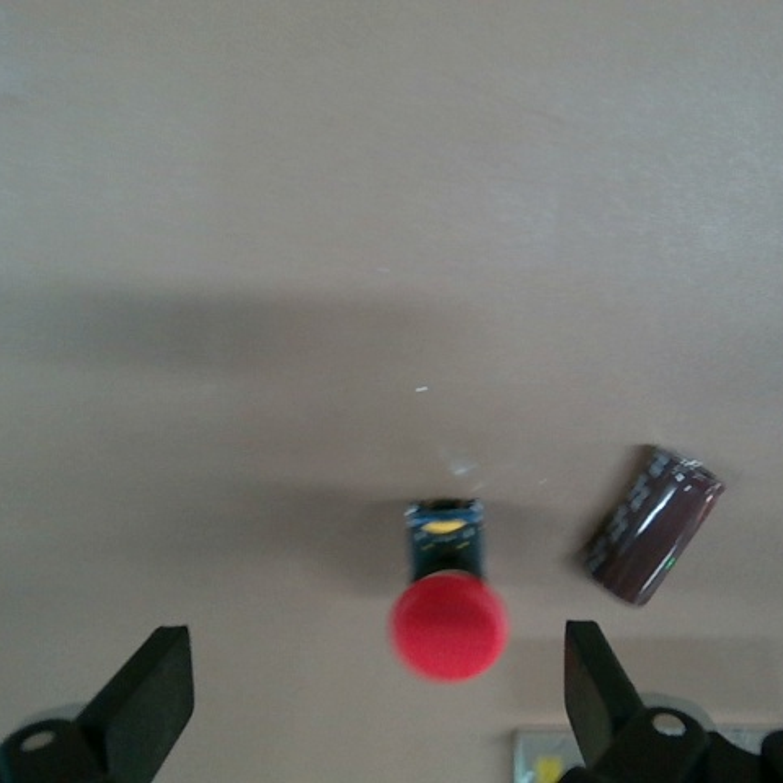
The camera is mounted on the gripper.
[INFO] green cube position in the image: no green cube in this image
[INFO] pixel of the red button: 449,615
